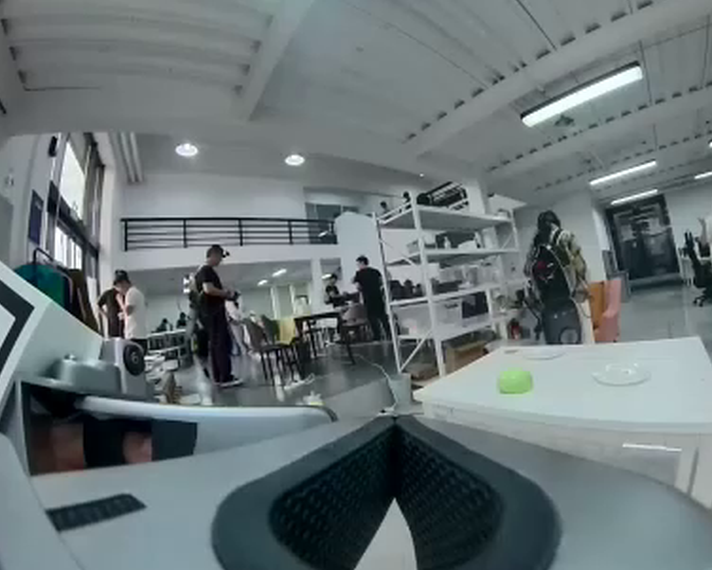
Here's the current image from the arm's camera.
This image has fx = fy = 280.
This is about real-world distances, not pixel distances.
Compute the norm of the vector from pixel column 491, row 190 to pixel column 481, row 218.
196 cm.
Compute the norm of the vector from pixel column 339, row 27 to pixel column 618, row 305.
330 cm.
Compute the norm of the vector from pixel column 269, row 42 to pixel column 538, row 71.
217 cm.
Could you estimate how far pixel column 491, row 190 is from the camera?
460 cm.
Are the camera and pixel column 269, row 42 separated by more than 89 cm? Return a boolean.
True
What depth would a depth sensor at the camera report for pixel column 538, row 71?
179 cm.
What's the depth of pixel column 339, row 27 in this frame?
157 cm.
